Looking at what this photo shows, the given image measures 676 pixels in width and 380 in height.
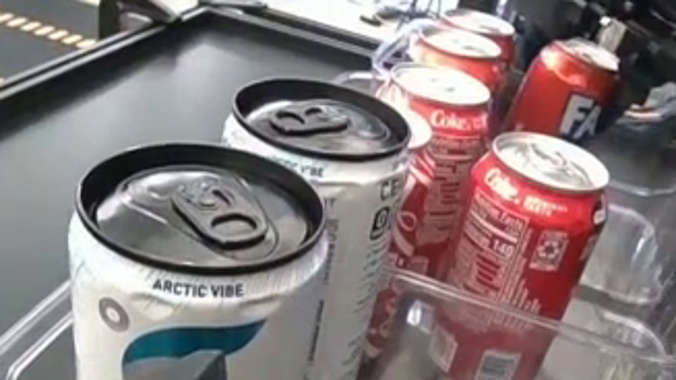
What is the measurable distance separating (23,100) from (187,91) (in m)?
0.130

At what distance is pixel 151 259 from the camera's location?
0.436 feet

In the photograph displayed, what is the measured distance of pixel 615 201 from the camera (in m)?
0.413

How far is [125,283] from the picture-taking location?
5.27 inches

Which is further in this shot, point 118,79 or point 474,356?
point 118,79

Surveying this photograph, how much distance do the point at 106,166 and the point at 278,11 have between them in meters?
0.667

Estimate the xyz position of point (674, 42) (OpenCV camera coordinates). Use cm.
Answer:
(20.3, -8.9, 39.6)

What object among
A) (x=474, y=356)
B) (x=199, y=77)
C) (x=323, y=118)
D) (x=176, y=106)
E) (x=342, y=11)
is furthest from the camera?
(x=342, y=11)

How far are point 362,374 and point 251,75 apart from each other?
16.11 inches

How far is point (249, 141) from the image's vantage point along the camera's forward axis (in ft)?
0.627

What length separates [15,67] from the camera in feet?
8.506

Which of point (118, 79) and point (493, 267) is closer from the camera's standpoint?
point (493, 267)

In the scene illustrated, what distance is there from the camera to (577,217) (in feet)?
0.917

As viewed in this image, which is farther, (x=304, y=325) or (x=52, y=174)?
(x=52, y=174)

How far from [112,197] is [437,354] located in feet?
0.598

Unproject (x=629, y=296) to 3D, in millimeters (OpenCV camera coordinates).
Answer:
(199, 72, 436)

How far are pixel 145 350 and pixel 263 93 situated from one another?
0.332ft

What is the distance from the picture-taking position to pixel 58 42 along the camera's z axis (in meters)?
2.860

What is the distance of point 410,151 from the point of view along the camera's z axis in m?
0.207

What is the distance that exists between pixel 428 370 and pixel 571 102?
24.0 centimetres

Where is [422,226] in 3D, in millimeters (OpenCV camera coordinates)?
(44, 19, 342)

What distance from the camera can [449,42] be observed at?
0.410 metres

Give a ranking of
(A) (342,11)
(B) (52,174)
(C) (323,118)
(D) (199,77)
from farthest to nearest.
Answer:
1. (A) (342,11)
2. (D) (199,77)
3. (B) (52,174)
4. (C) (323,118)
